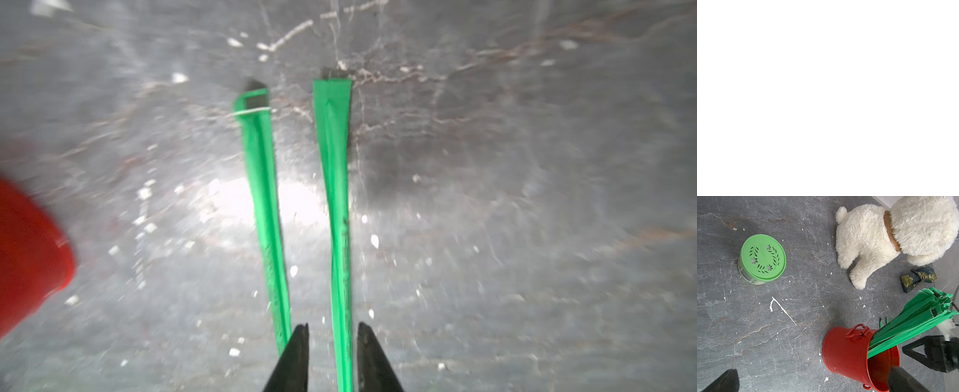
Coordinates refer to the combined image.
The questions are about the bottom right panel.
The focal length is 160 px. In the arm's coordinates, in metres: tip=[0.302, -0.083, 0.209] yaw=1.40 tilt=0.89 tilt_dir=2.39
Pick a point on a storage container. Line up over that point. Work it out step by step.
Storage container: at (845, 352)
Where the gripper would land: (746, 349)
Error right in the picture: about 0.151 m
Error up in the picture: about -0.010 m
Picture right, in the arm's axes = (cos(yaw), sin(yaw)) = (cos(1.40), sin(1.40)) = (0.170, 0.985)
Picture up, in the arm's axes = (-sin(yaw), cos(yaw)) = (-0.985, 0.170)
Move = error right * picture right + error up * picture up = 0.151 * (0.170, 0.985) + (-0.010) * (-0.985, 0.170) = (0.036, 0.147) m
New position = tip + move = (0.302, -0.083) + (0.036, 0.147) = (0.338, 0.064) m
Distance to move = sqrt(0.036^2 + 0.147^2) = 0.151 m
Already lined up (within 0.02 m)? 0.151 >= 0.02, so no
